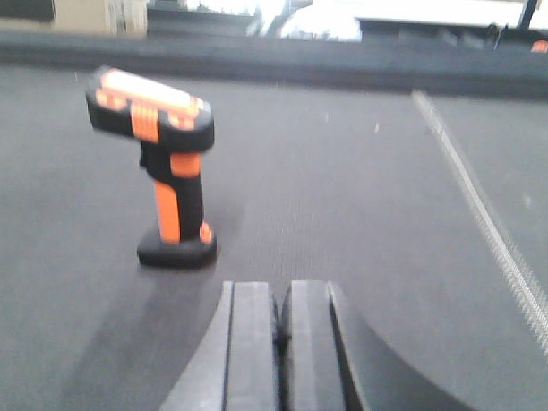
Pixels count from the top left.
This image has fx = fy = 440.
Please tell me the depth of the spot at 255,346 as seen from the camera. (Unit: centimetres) ~8.8 cm
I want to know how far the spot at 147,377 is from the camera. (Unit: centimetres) ~34.4 cm
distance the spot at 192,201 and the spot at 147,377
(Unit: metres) ~0.157 m
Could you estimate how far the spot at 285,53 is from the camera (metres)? ~0.934 m
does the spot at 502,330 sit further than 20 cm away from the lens Yes
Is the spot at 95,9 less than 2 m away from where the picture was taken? Yes
